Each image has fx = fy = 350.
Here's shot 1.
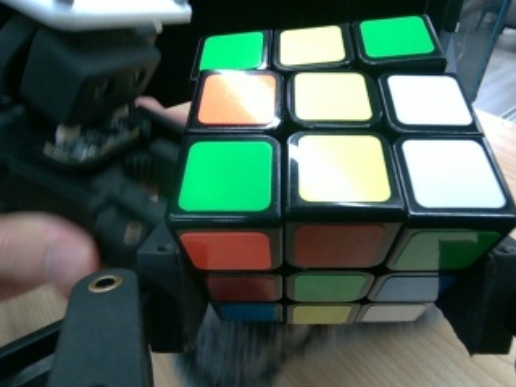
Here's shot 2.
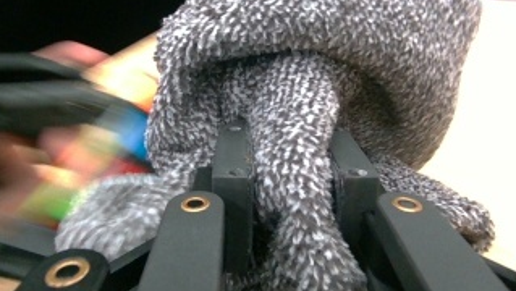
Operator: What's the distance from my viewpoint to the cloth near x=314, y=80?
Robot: 8.5 cm
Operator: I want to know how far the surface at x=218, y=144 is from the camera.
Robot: 8.4 cm
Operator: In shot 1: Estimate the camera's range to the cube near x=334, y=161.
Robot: 6.6 cm
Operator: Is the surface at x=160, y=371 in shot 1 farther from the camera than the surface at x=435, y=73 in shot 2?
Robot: yes
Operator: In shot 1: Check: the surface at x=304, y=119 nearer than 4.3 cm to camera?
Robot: no
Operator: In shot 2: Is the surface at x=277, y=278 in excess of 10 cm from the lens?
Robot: no
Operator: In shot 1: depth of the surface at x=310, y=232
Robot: 6.4 cm
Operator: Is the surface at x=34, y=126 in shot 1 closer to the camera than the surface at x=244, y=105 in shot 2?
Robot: no
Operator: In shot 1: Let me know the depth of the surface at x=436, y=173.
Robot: 6.4 cm
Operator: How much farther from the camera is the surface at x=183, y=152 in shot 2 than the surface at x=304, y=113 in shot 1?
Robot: 2.3 cm
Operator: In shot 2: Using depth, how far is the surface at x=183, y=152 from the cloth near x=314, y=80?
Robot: 4.0 cm
